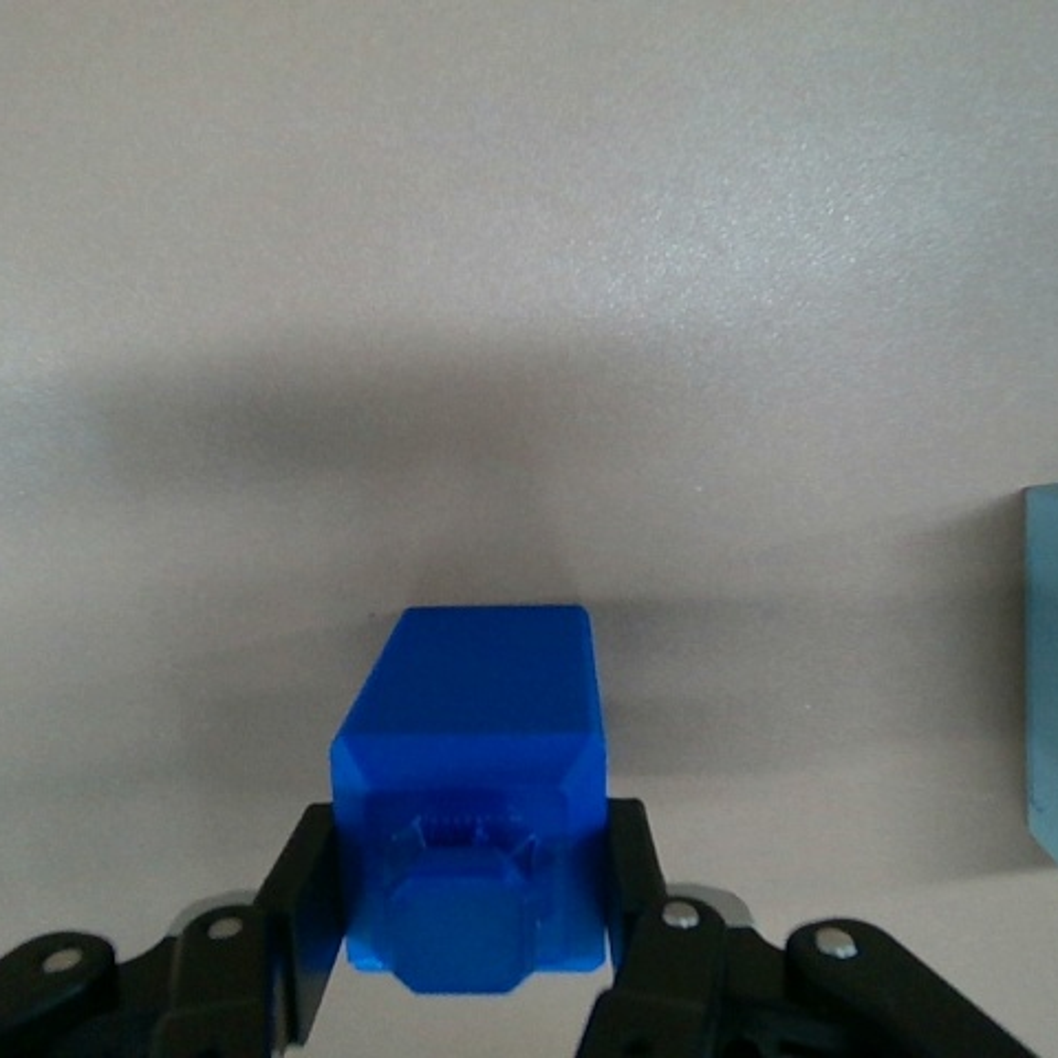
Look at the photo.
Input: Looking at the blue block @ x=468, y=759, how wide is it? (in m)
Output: The blue block @ x=468, y=759: about 0.043 m.
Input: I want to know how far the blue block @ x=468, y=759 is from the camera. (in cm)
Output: About 13.5 cm from the camera.
